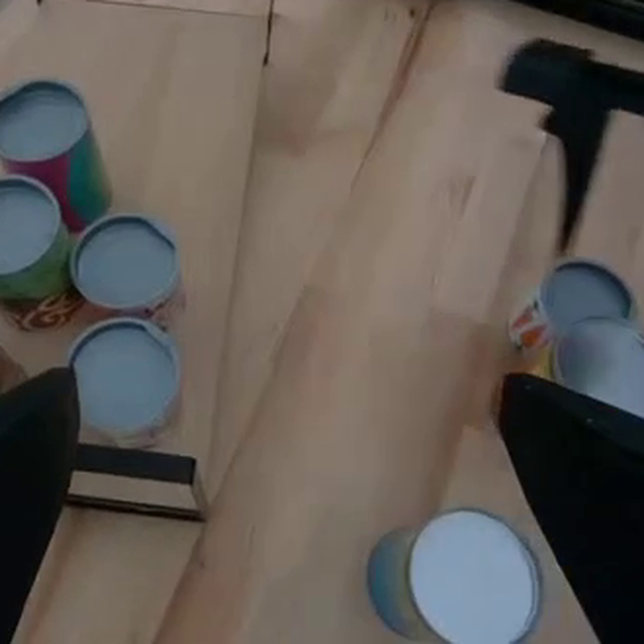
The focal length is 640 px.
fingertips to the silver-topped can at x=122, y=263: 281 millimeters
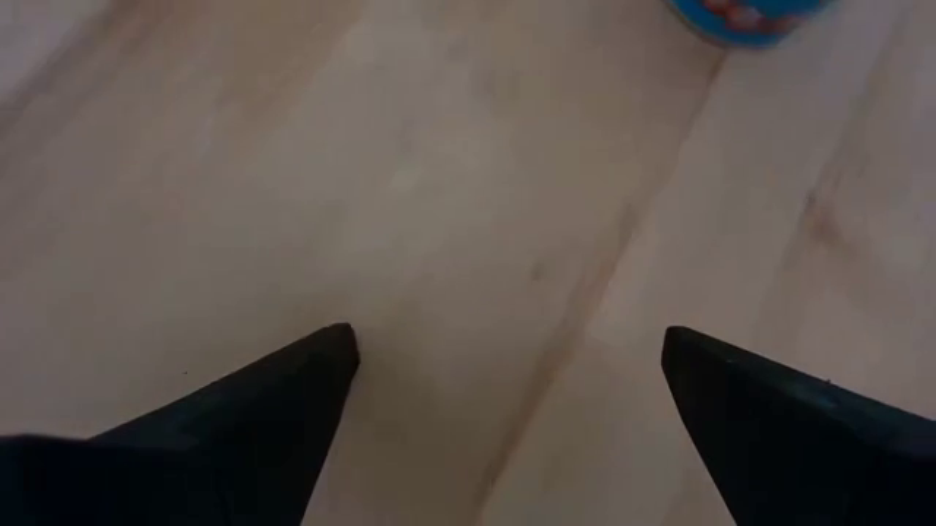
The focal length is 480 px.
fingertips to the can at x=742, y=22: 115 millimeters
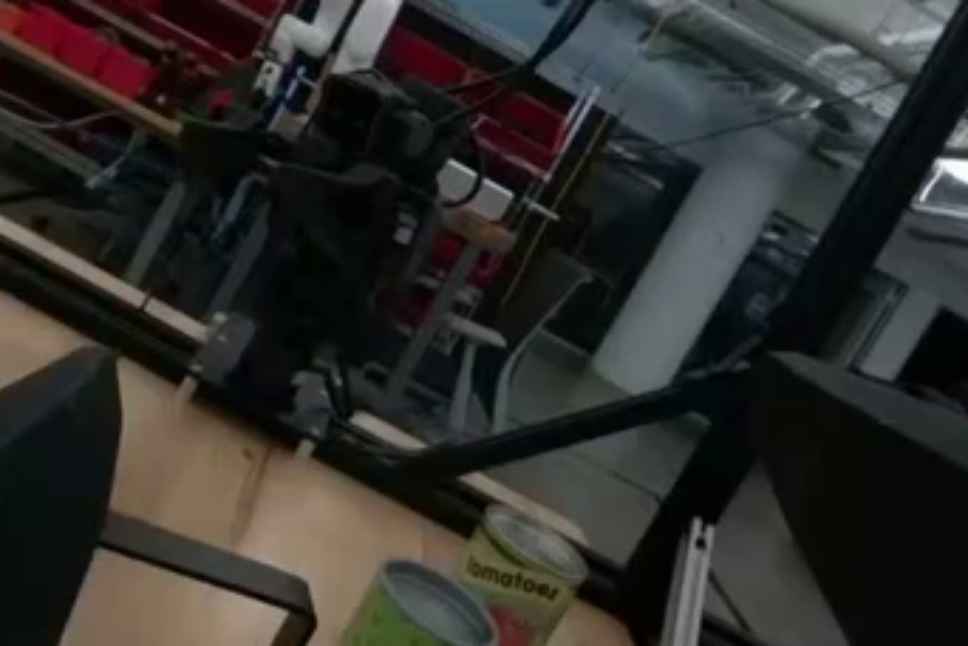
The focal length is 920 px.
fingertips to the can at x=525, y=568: 432 millimeters
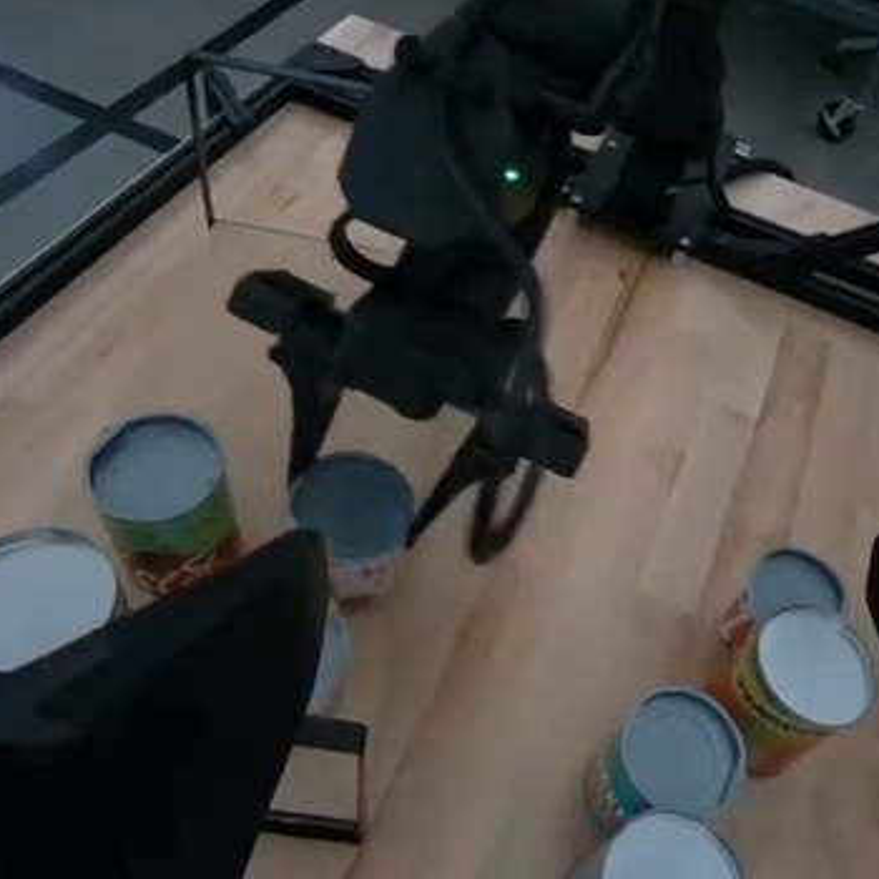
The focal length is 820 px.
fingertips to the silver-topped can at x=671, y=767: 332 millimeters
